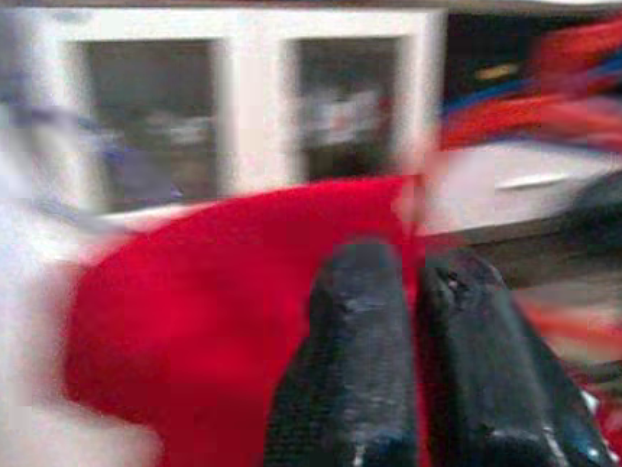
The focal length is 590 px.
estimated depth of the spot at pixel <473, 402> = 6.0 centimetres
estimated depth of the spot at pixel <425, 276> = 8.0 centimetres
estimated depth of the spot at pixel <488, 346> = 6.6 centimetres
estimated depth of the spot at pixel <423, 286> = 8.0 centimetres
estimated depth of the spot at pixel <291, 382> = 6.6 centimetres
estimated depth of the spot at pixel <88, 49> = 92.7 centimetres
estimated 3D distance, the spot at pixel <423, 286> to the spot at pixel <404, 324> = 1.3 centimetres
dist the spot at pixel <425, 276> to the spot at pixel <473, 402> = 2.3 centimetres
